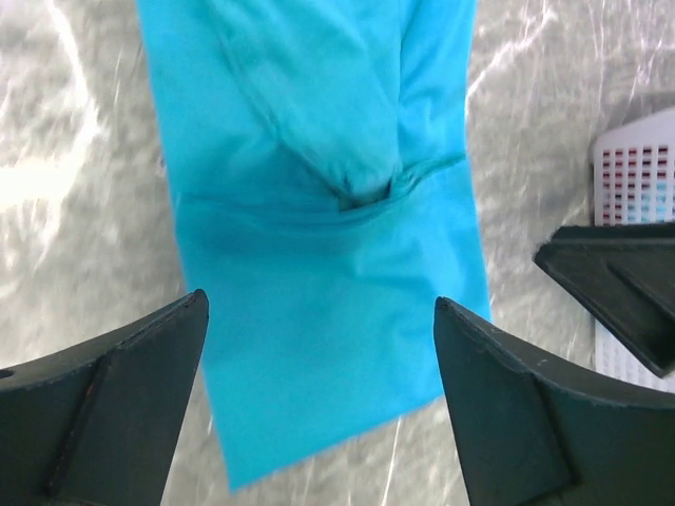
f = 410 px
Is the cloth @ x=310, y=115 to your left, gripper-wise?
yes
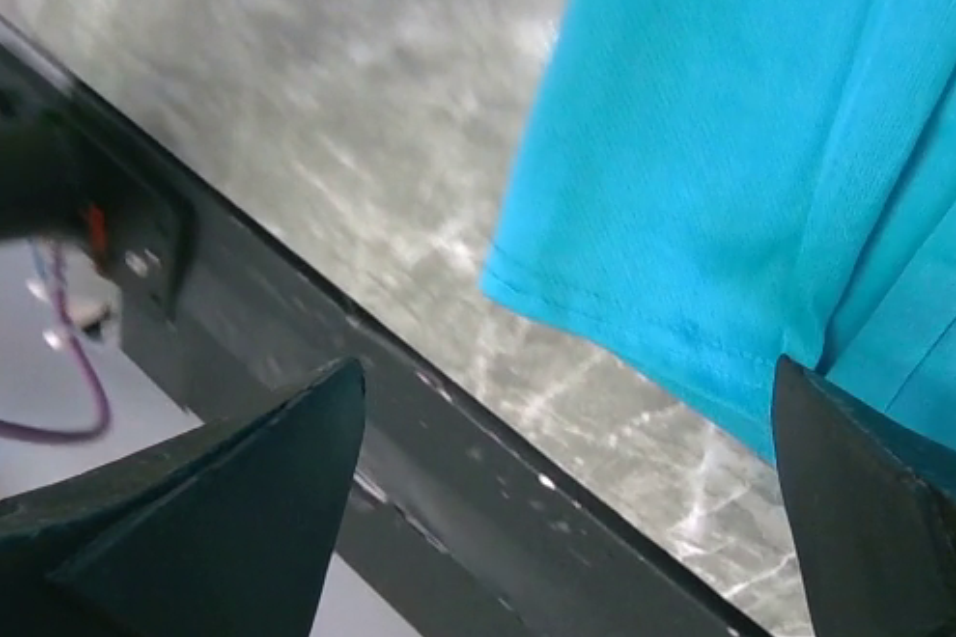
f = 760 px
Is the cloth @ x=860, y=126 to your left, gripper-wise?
no
